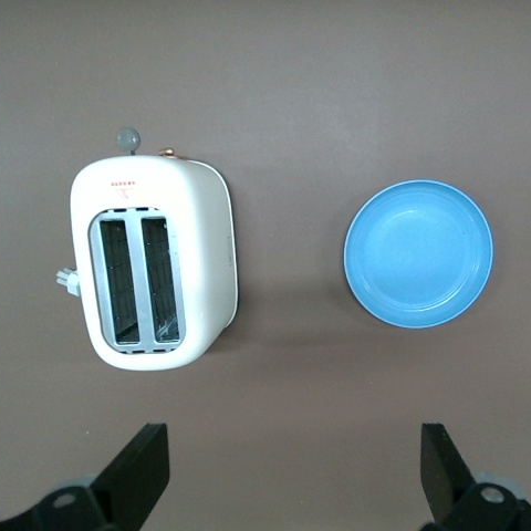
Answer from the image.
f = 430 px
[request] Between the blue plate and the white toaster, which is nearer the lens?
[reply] Going with the white toaster.
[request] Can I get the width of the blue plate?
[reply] Roughly 0.198 meters.
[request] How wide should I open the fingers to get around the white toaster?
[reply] About 0.181 meters across.
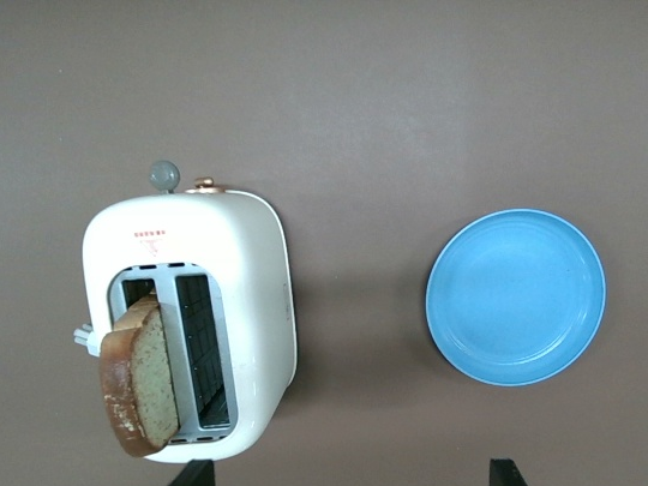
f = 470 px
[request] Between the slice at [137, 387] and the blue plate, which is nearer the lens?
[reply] Going with the slice.
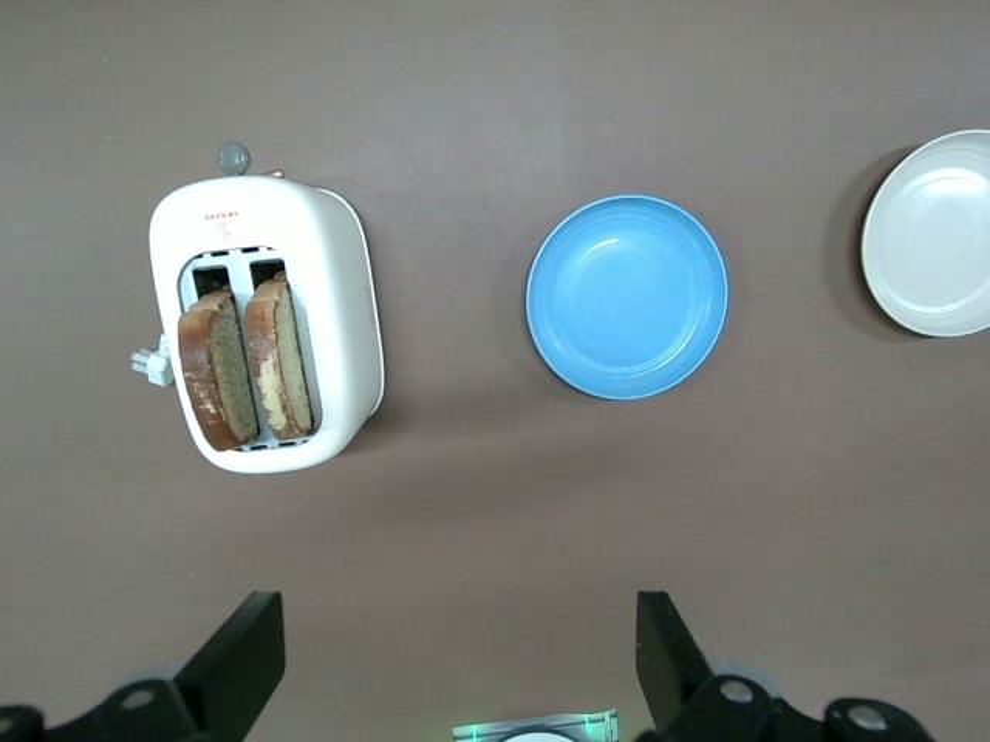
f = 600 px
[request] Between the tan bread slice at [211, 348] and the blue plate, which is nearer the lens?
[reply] Going with the tan bread slice.
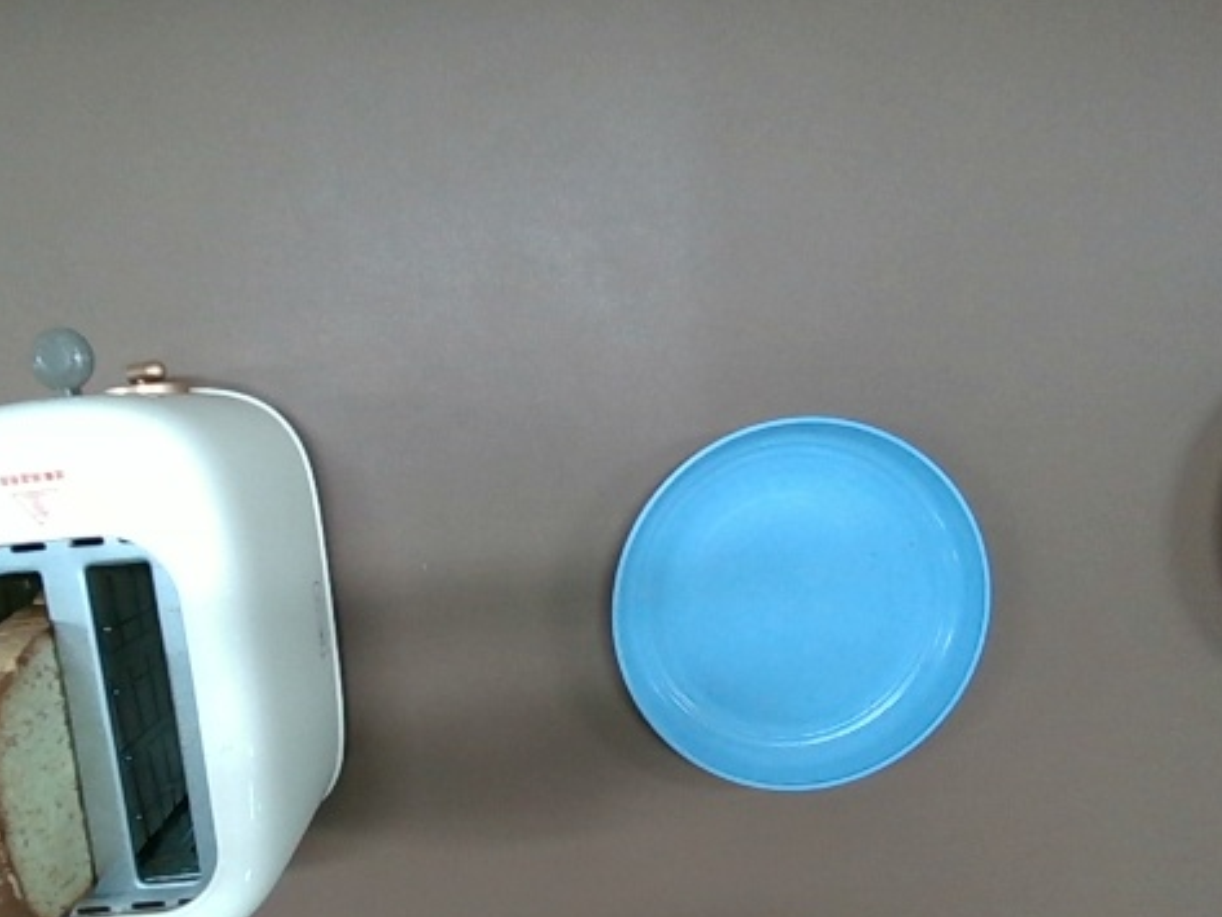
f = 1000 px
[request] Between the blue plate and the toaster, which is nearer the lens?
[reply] Going with the toaster.
